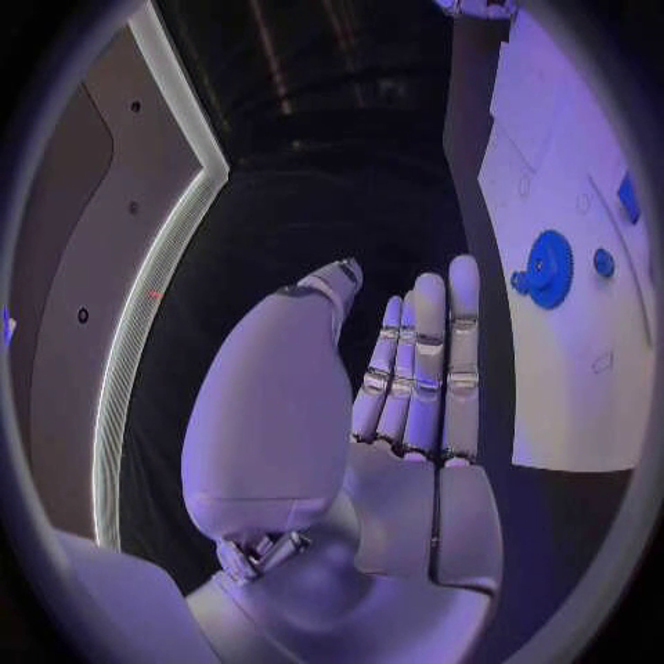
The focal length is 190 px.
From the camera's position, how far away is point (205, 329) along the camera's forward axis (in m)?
0.68

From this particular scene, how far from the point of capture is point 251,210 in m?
0.82

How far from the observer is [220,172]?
1.10 meters

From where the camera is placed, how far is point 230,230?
2.737ft

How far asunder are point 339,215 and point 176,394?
0.91m

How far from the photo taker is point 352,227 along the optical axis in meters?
0.61

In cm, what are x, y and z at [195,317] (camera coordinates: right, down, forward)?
(-63.2, -5.4, 71.9)

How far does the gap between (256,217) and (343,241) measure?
482 mm

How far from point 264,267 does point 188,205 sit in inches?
37.62

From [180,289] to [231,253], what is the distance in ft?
1.33

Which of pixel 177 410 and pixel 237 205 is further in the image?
pixel 237 205

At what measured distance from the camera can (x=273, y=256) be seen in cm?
66.7

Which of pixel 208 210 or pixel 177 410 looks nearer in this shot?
pixel 177 410

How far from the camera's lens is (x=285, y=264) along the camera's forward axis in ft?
2.09

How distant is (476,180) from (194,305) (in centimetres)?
108.4

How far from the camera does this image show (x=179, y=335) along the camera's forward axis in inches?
28.54

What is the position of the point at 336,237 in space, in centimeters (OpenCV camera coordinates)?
(0.8, -25.9, 60.8)

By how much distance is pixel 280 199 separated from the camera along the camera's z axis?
76.7 centimetres

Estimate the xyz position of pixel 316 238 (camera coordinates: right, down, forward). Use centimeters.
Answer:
(-6.4, -26.4, 62.8)

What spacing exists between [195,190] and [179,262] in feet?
1.51
